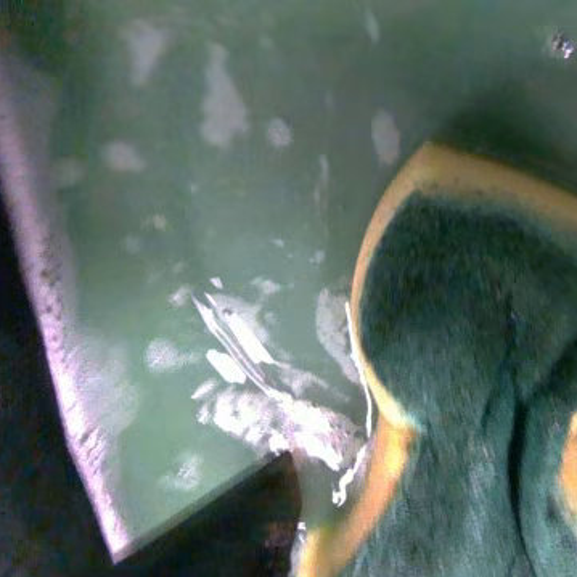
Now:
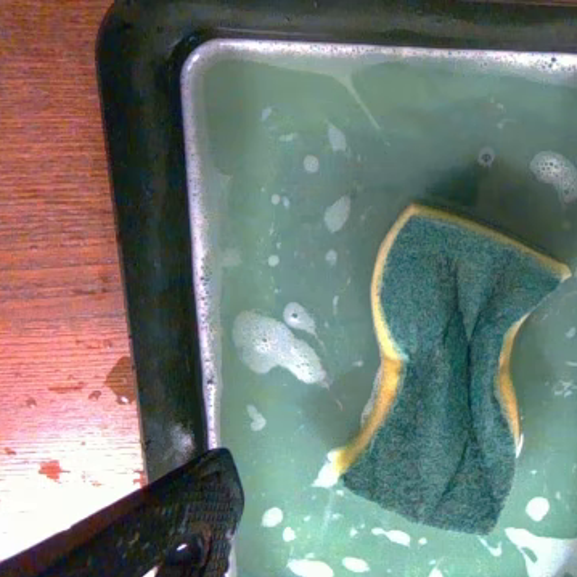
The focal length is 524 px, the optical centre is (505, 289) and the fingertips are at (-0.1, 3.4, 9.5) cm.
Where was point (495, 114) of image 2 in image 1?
out of view
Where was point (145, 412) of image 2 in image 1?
out of view
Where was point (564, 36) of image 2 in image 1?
out of view
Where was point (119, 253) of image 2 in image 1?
out of view
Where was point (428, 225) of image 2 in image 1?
[449, 215]
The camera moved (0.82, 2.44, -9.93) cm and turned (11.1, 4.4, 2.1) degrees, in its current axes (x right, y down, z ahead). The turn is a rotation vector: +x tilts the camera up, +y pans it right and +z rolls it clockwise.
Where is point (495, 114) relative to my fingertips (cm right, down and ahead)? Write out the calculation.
In image 1: out of view, so can't triangulate
Depth ≈ 20.4 cm
Right of the camera = (x − centre x) × depth / focal length = (495 − 505) × 20.4 / 524 = -0.4 cm
Down from the camera = (y − centre y) × depth / focal length = (114 − 289) × 20.4 / 524 = -6.8 cm
From the fingertips = (right, down, depth) − fingertips = (-0.4, -6.8, 20.4) − (-0.1, 3.4, 9.5) = (-0.3, -10.2, 10.9) cm
Between the fingers? no
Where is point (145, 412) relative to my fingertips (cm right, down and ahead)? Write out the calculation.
In image 1: out of view, so can't triangulate
Depth ≈ 18.3 cm
Right of the camera = (x − centre x) × depth / focal length = (145 − 505) × 18.3 / 524 = -12.6 cm
Down from the camera = (y − centre y) × depth / focal length = (412 − 289) × 18.3 / 524 = 4.3 cm
From the fingertips = (right, down, depth) − fingertips = (-12.6, 4.3, 18.3) − (-0.1, 3.4, 9.5) = (-12.5, 0.9, 8.8) cm
Between the fingers? no
